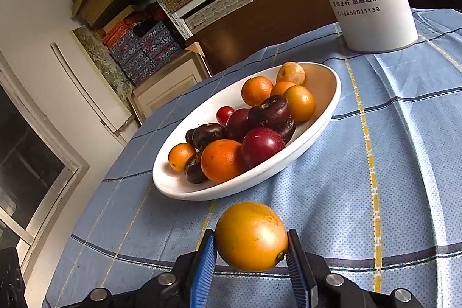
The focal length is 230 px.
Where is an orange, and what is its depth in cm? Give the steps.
Position in the image: (251, 239)
Edge pixels: (215, 236), (287, 236)
Apparent size = 287 − 215 = 72 px
Physical size ≈ 3.5 cm
Depth = focal length × physical size ÷ apparent size = 230 × 3.5 ÷ 72 = 11.2 cm
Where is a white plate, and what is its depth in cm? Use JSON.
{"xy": [322, 82], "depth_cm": 25.7}
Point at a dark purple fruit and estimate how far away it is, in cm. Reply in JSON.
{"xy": [213, 131], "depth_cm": 25.5}
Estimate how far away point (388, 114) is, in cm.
19.6
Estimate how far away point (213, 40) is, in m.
1.077
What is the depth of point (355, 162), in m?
0.182
